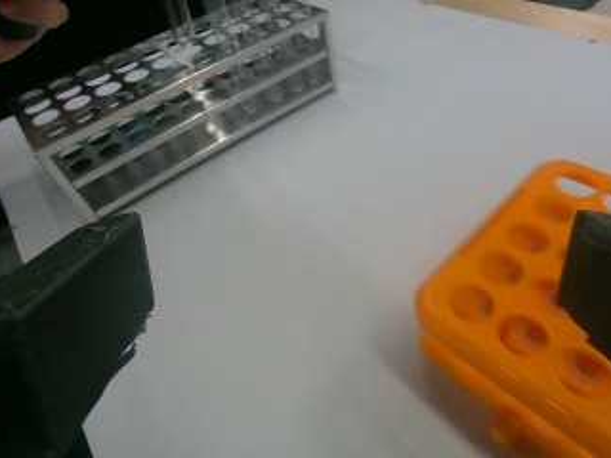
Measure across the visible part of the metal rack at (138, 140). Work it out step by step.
True size ≈ 24.1 cm
Edges: (43, 164), (328, 39)
Size in pixels = √((328 − 43)² + (164 − 39)²) = 311 px
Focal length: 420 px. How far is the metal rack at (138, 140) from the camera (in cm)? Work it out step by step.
Distance from the camera = focal length × true size / size in pixels = 420 × 24.1 / 311 = 32.5 cm
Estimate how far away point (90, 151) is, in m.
0.305
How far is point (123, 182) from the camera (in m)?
0.314
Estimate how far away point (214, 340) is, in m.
0.233
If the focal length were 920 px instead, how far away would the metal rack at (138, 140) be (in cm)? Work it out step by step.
Distance from the camera = focal length × true size / size in pixels = 920 × 24.1 / 311 = 71.3 cm
